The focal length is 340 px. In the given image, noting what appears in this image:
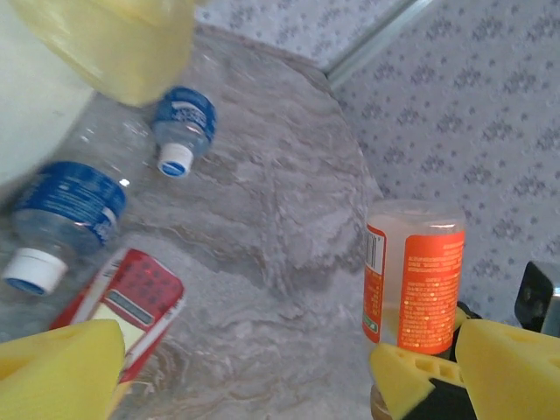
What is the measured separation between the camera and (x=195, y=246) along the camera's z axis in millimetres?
362

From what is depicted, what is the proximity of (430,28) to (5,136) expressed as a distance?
74.1 cm

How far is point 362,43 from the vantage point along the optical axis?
74.3cm

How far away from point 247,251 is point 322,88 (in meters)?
0.462

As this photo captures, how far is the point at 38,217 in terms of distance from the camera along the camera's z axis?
0.229 metres

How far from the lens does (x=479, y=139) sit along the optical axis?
64.7 cm

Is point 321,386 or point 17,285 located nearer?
point 17,285

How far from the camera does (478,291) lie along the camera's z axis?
677 mm

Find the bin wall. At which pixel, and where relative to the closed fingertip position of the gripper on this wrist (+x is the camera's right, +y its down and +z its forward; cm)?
[26,105], offset (-11.4, -8.1, 5.5)

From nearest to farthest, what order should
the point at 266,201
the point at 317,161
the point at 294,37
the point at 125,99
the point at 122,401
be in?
1. the point at 125,99
2. the point at 122,401
3. the point at 266,201
4. the point at 317,161
5. the point at 294,37

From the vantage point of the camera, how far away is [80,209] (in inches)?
9.33

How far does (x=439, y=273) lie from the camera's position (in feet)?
0.635

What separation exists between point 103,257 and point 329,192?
373mm

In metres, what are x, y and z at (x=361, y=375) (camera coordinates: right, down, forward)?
(0.102, 0.218, 0.450)

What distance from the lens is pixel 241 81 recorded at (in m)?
0.541

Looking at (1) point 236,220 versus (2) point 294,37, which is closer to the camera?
(1) point 236,220

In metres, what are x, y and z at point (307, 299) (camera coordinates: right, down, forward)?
(0.030, 0.115, 0.441)

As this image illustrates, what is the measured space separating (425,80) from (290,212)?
1.435ft
